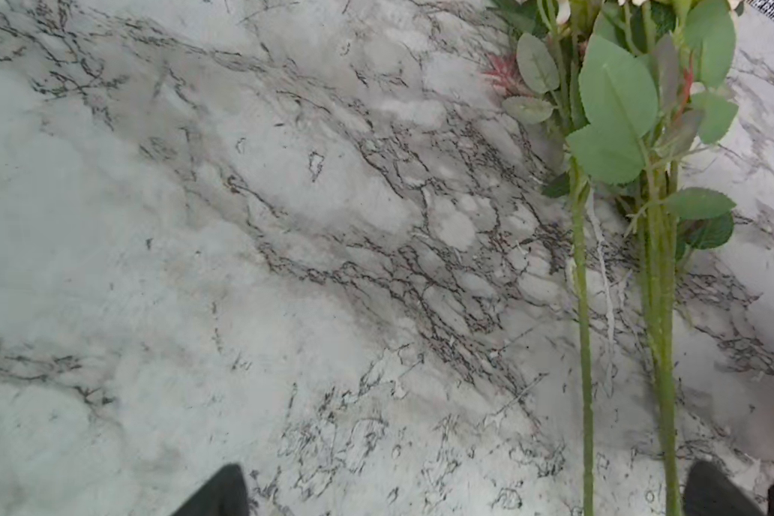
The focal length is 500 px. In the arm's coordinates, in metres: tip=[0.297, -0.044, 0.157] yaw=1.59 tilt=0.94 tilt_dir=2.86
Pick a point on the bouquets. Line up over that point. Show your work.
Bouquets: at (616, 109)
Going straight down, the gripper lands at: (336, 461)
Error right in the image ≈ 0.113 m
Error up in the image ≈ 0.147 m
Image right, in the arm's axes = (cos(yaw), sin(yaw)) = (cos(1.59), sin(1.59)) = (-0.019, 1.000)
Image up, in the arm's axes = (-sin(yaw), cos(yaw)) = (-1.000, -0.019)
Move = error right * image right + error up * image up = 0.113 * (-0.019, 1.000) + 0.147 * (-1.000, -0.019) = (-0.149, 0.110) m
New position = tip + move = (0.297, -0.044) + (-0.149, 0.110) = (0.148, 0.066) m
Length of the move = sqrt((-0.149)^2 + 0.110^2) = 0.185 m
Lined up to begin with (within 0.02 m)? 0.185 >= 0.02, so no
